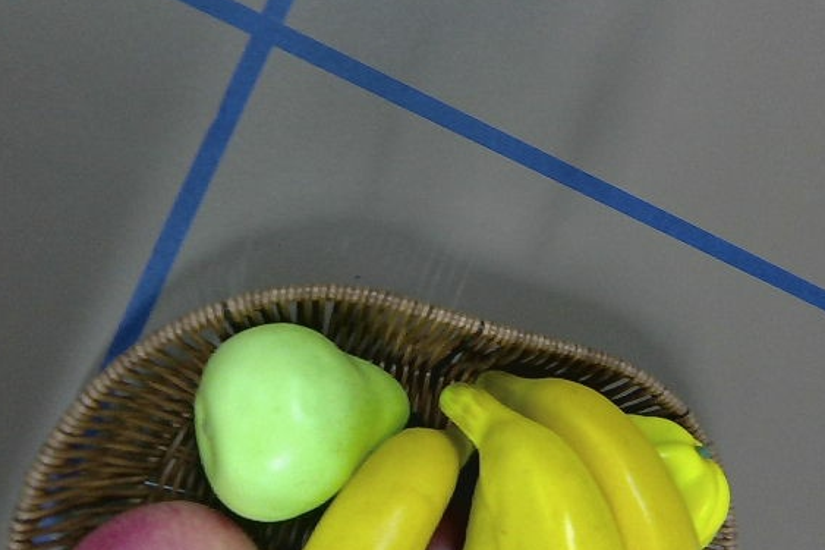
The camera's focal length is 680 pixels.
Which side of the image would the green pear move toward on its way to the wicker basket seen at (119, 452), the left or the right? -> Left
In this gripper camera view, is the green pear narrow enough to fit between fingers that open to 1 inch? Yes or no? -> No
